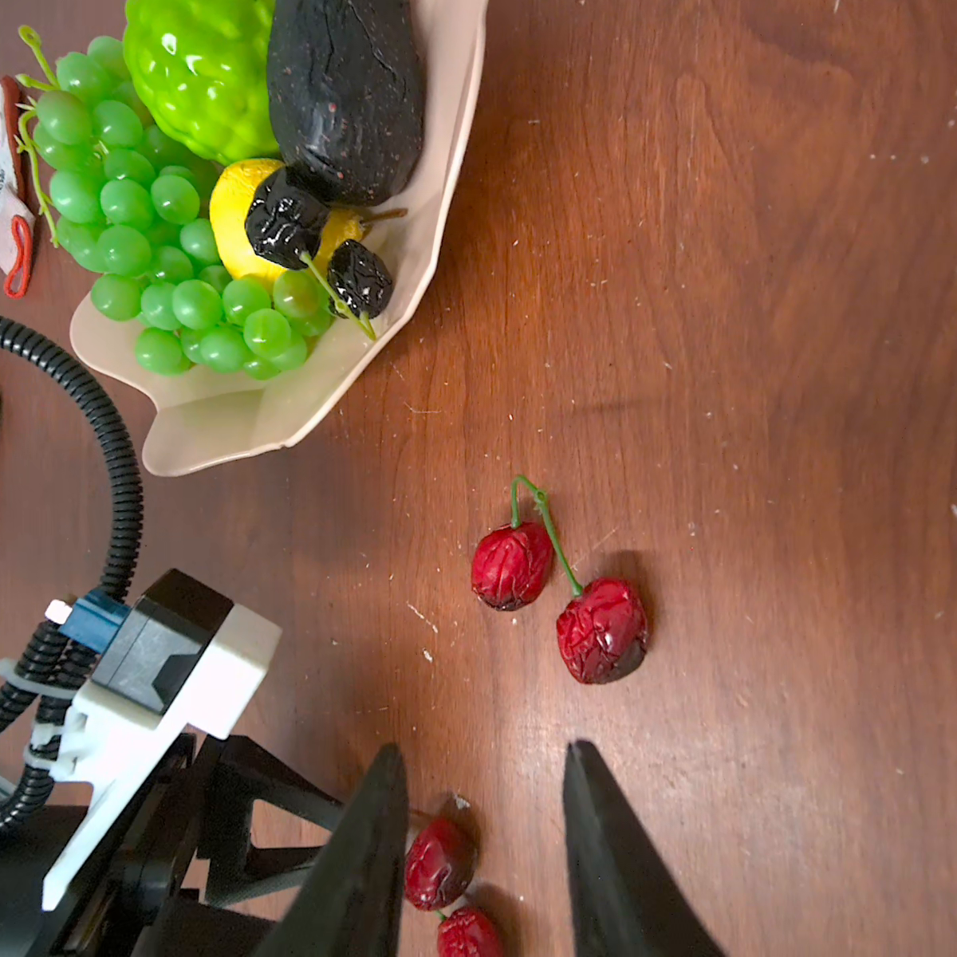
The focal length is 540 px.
<question>Would the fruit bowl @ 221,416 be cut away before the middle if you cropped the photo bit by bit from its right side?</question>
<answer>no</answer>
<question>If this photo were flipped top to bottom, which half would the bumpy lime-green ball appear in, right or left?</question>
<answer>left</answer>
<question>Want the yellow fruit @ 242,177 closer to the image centre? Push it from which side, right or left?</question>
<answer>left</answer>
<question>If the robot collected items in top-down order as shown in the photo, which of the dark avocado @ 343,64 or the red cherry @ 604,623 would be collected earlier?</question>
<answer>the dark avocado</answer>
<question>If I put my fingers on the right side of the dark avocado, from the camera's view, are they between the dark avocado and the red cherry @ 604,623?</question>
<answer>yes</answer>
